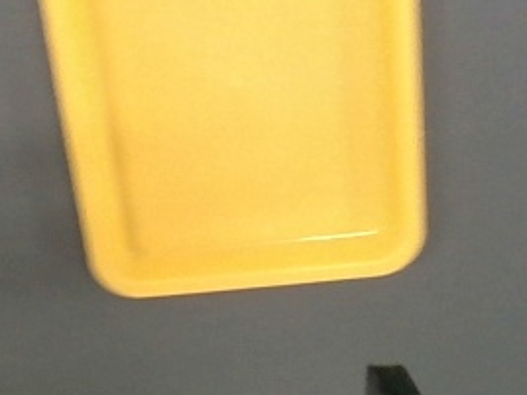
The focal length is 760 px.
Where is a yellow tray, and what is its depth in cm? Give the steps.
Position in the image: (231, 63)
Endpoints: (56, 95), (421, 52)
Size in pixels = sqrt((421 - 56)^2 + (95 - 52)^2) = 368 px
Actual size ≈ 27.3 cm
Distance = focal length * actual size / size in pixels = 760 * 27.3 / 368 = 56.4 cm
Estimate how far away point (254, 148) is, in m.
0.612
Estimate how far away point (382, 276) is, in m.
0.642
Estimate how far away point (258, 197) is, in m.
0.625
